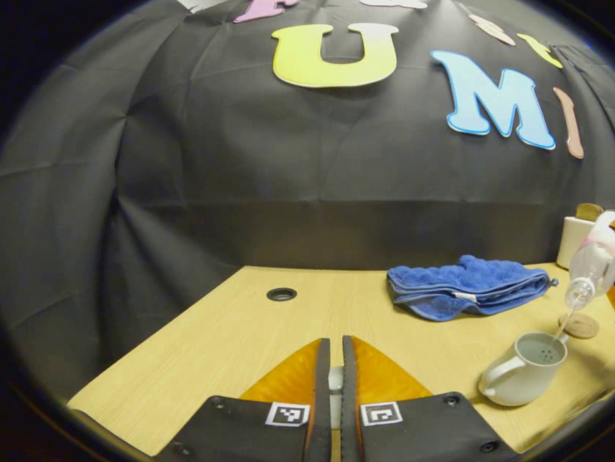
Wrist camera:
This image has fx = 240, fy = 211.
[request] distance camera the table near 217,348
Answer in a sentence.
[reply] I'd say 247 millimetres.
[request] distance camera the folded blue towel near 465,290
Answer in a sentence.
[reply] It's about 304 millimetres away.
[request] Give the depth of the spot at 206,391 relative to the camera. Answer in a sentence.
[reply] I'd say 166 millimetres.
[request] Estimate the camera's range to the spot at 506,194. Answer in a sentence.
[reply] I'd estimate 414 millimetres.
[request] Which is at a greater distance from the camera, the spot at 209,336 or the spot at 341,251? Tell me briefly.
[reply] Probably the spot at 341,251.
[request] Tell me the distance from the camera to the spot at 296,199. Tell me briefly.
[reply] About 510 millimetres.
